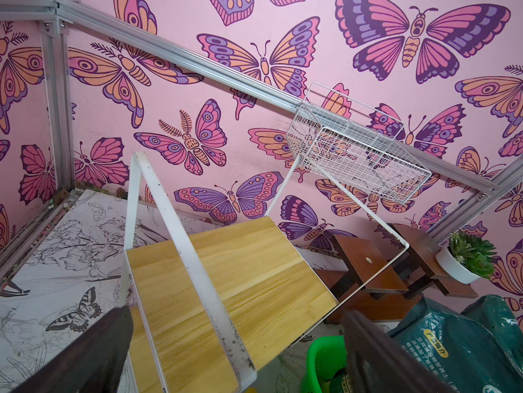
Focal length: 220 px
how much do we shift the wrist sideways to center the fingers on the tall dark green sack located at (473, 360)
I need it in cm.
27.0 cm to the right
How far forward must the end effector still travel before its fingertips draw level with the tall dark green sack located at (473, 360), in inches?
3.3 in
